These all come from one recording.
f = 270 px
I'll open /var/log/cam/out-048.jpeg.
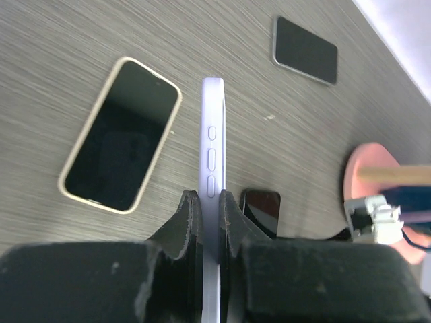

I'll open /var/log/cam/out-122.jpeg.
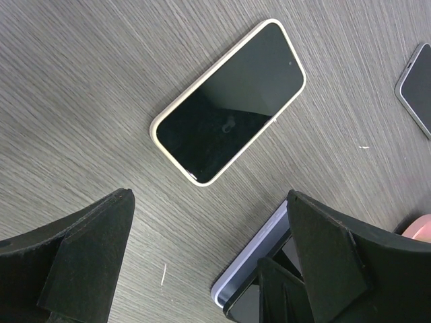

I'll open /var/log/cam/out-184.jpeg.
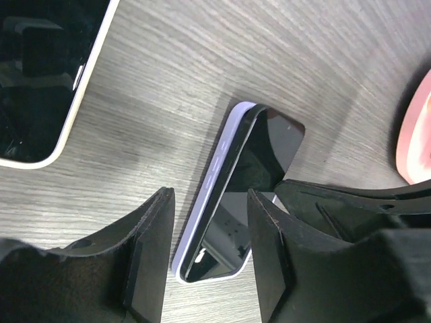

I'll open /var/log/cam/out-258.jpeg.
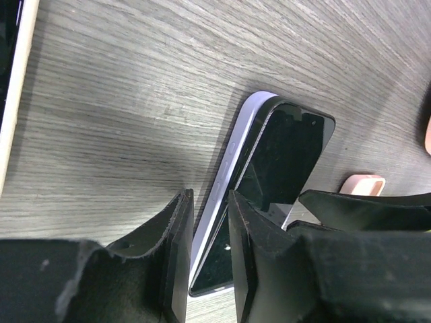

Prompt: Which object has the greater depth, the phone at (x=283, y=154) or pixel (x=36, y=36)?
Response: The phone at (x=283, y=154) sits farther back.

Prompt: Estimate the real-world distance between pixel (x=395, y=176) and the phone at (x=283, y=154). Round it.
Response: 28cm or so.

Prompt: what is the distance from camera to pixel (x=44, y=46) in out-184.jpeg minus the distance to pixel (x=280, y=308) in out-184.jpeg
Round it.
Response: By about 3cm.

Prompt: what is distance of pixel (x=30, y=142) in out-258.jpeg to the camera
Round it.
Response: About 10cm.

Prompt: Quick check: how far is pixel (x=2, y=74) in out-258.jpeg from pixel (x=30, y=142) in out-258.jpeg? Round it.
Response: About 3cm.

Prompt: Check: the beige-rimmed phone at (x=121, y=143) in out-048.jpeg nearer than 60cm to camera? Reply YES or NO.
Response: YES

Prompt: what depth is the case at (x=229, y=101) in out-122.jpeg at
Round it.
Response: About 22cm.

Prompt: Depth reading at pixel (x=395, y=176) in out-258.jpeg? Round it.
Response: It's 35cm away.

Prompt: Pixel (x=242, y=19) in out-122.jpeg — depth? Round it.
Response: 22cm, roughly.

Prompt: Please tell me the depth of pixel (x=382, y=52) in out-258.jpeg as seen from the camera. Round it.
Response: Estimated at 21cm.

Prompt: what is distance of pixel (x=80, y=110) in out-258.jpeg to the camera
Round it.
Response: 10cm or so.

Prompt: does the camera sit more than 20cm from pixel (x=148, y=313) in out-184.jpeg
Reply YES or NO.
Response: NO

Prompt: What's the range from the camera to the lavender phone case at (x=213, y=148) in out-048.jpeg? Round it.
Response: Somewhere near 14cm.

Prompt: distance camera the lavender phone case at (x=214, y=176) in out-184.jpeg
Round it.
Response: Approximately 19cm.

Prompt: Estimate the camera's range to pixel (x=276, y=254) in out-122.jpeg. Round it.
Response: Estimated at 30cm.

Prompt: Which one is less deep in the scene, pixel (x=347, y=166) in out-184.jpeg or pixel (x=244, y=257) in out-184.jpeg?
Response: Pixel (x=244, y=257) in out-184.jpeg, by the look of it.

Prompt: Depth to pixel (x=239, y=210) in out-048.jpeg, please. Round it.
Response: It's 11cm away.

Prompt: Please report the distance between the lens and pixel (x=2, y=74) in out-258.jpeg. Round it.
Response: Pixel (x=2, y=74) in out-258.jpeg sits about 8cm away.

